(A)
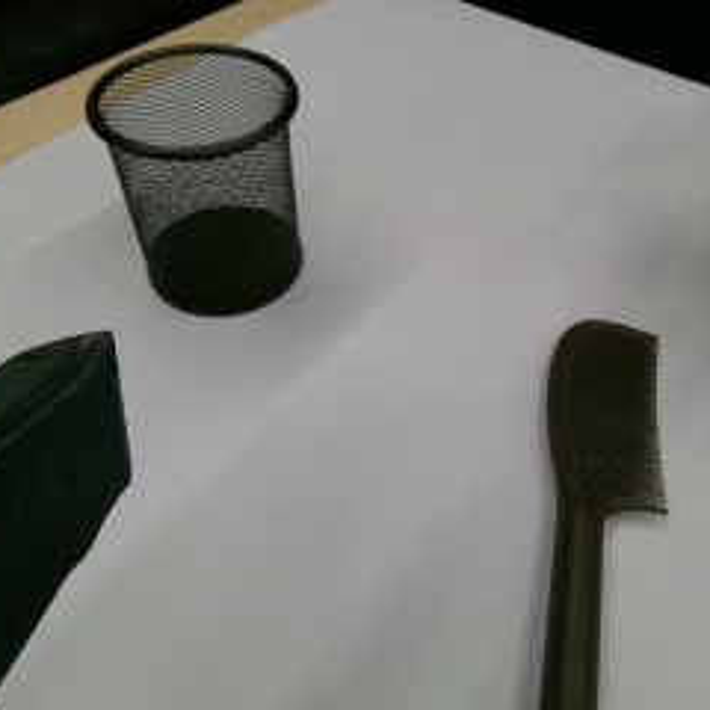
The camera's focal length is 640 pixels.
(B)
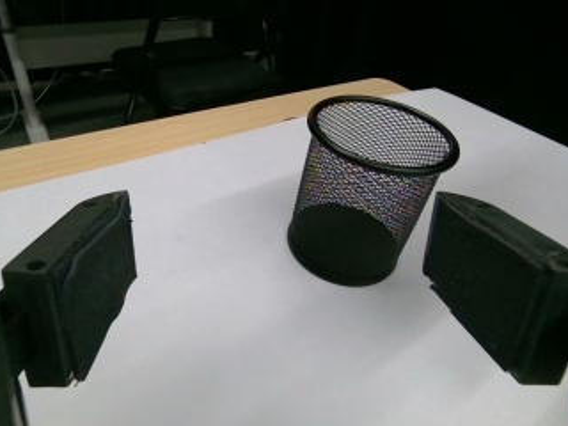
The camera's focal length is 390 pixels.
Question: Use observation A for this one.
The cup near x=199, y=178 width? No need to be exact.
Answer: 7 cm

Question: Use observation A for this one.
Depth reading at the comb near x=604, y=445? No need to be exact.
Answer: 28 cm

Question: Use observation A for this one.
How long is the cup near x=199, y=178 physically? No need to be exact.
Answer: 13 cm

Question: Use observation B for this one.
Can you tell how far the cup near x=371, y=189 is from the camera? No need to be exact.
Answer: 21 cm

